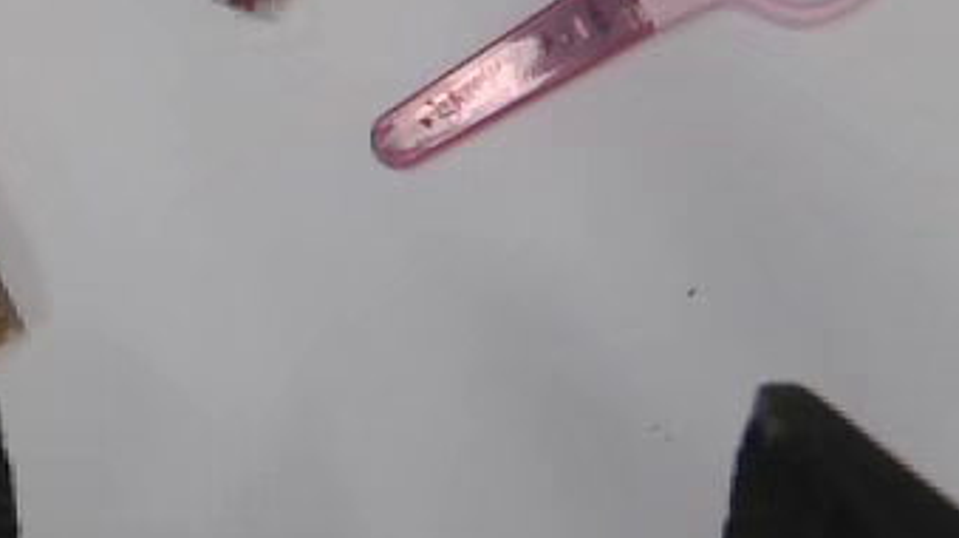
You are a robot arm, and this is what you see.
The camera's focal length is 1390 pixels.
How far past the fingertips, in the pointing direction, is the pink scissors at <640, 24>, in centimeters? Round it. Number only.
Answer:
19
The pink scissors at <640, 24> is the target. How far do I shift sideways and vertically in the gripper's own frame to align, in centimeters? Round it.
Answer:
7 right, 3 down
